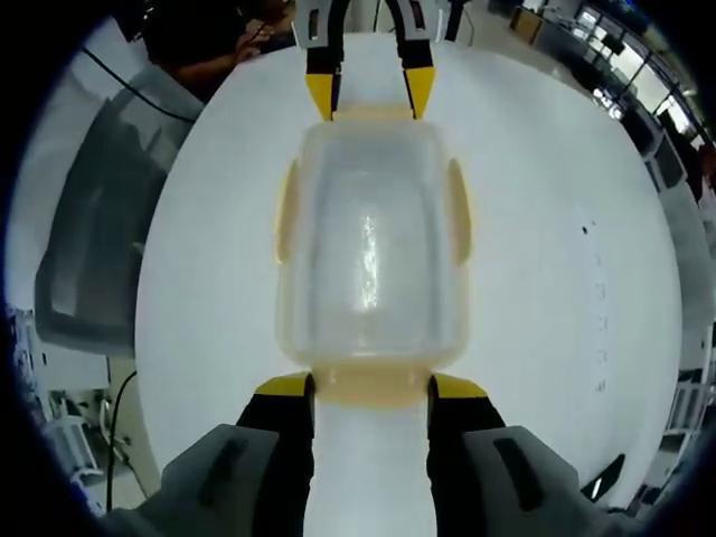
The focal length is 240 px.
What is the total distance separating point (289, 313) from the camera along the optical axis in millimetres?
194

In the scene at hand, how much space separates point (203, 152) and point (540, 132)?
1.665ft

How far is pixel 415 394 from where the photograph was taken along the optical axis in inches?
4.61

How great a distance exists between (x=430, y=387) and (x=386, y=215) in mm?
151

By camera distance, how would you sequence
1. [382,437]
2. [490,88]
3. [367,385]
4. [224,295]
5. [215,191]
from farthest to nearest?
[490,88] → [215,191] → [224,295] → [382,437] → [367,385]

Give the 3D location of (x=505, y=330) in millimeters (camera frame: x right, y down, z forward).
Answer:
(125, 53, 187)

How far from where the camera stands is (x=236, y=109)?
0.860 ft

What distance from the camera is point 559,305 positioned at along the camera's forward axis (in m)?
0.191

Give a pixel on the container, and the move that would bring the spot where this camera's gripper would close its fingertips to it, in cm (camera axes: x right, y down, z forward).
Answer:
(369,252), offset (-1.0, -7.3, 7.4)

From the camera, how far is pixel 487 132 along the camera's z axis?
241 mm

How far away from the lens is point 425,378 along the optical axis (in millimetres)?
116

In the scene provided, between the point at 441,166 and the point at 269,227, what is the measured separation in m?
0.187

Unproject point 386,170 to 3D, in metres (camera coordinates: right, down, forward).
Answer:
(0.018, -0.102, 0.221)

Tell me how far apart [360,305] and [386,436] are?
0.119m

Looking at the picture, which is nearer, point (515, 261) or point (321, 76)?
point (321, 76)

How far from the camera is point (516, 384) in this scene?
17.5cm

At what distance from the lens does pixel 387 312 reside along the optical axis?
0.193 meters
